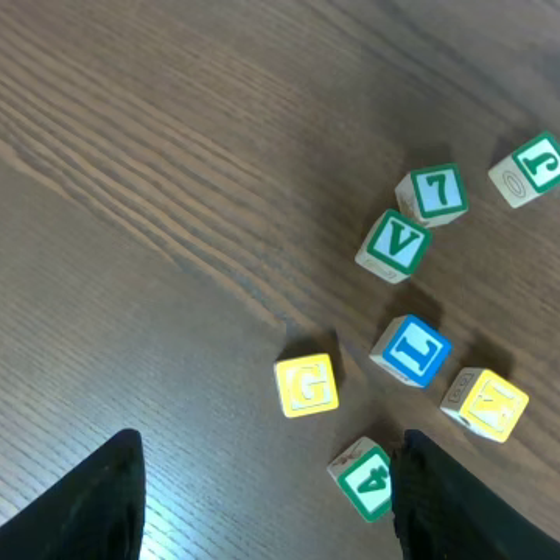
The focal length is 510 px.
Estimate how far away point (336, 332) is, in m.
0.310
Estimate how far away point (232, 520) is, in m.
0.293
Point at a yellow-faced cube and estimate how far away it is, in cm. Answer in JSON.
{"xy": [304, 374], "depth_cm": 27.6}
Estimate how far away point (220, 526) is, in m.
0.292
